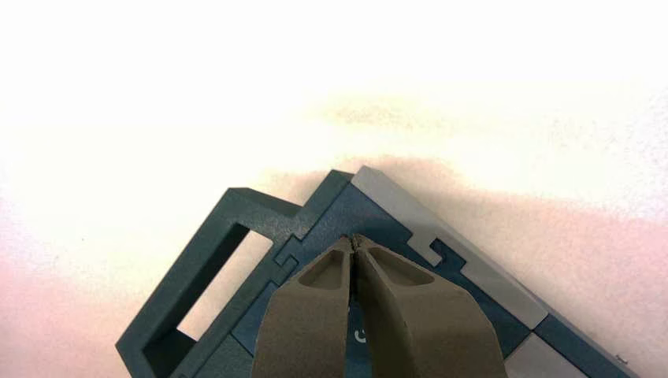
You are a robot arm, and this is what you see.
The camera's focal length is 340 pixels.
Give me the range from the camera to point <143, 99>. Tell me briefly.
The range from the camera to point <143, 99> is 29.2 cm.

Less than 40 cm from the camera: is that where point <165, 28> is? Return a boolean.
true

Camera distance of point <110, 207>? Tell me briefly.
Relative to the camera, point <110, 207> sits at a depth of 30.1 cm.

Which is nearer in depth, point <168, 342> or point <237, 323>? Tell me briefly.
Point <168, 342> and point <237, 323> differ in depth, and the closer of them is point <237, 323>.

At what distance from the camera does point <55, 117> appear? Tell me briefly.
In camera coordinates, point <55, 117> has a depth of 31.7 cm.

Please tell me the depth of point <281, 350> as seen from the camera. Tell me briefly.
In camera coordinates, point <281, 350> has a depth of 6.9 cm.

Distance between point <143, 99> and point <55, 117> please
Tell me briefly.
Point <143, 99> and point <55, 117> are 10.3 cm apart.

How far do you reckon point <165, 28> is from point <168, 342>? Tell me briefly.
As the crow flies, point <165, 28> to point <168, 342> is 25.1 cm.

